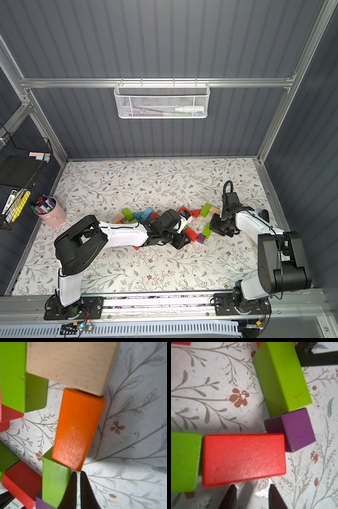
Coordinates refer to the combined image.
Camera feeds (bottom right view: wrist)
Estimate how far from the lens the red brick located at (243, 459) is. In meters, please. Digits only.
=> 0.08
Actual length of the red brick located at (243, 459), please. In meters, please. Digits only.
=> 0.06
